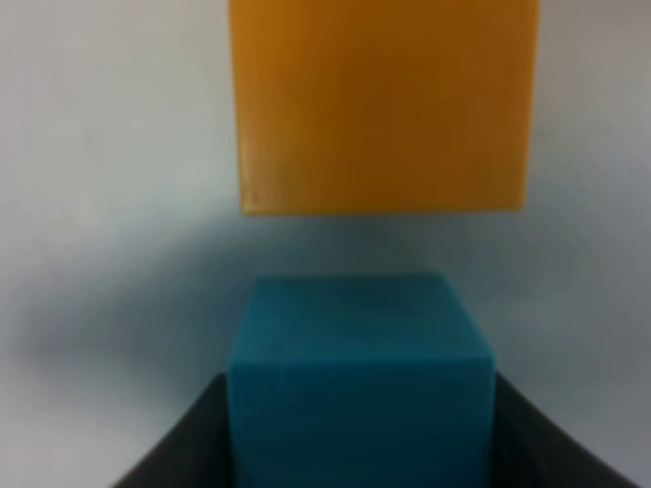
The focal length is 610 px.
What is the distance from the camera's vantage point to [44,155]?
142mm

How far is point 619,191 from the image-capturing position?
0.470 ft

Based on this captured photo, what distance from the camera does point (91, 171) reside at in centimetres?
14.3

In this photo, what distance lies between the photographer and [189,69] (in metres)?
0.138

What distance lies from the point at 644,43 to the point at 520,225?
0.156 feet

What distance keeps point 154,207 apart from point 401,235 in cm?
5.9

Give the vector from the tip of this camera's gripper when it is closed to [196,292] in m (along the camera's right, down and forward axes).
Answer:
(-0.035, -0.020, 0.029)

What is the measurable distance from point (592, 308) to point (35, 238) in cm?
13.4

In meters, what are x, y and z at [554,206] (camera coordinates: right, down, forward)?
(0.054, -0.010, 0.144)

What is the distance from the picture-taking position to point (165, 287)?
0.149 metres

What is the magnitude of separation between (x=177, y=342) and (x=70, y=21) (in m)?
0.077

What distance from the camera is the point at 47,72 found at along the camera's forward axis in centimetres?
13.8

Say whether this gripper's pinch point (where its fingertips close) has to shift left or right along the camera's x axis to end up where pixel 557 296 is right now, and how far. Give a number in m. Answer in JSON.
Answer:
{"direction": "right", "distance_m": 0.052}

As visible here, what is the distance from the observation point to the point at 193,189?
143mm

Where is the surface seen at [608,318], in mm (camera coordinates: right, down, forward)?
(69, 17, 149)

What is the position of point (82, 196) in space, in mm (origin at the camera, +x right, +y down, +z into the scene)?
(-56, -12, 144)

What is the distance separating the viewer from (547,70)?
5.43 inches

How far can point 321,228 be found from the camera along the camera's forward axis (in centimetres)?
14.6

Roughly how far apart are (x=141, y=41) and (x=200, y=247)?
1.89 inches

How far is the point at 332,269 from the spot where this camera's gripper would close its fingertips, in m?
0.038

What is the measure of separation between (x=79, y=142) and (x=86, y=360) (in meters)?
0.053
